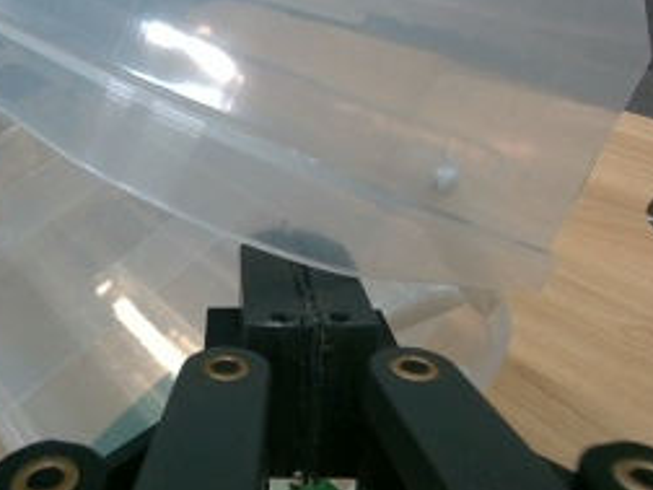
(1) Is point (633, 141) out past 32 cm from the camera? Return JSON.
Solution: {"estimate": true}
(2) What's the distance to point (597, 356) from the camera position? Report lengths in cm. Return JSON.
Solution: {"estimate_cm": 31.7}
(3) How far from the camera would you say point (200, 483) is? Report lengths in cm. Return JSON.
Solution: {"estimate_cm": 5.2}
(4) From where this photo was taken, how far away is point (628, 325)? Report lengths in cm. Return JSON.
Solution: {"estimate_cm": 32.9}
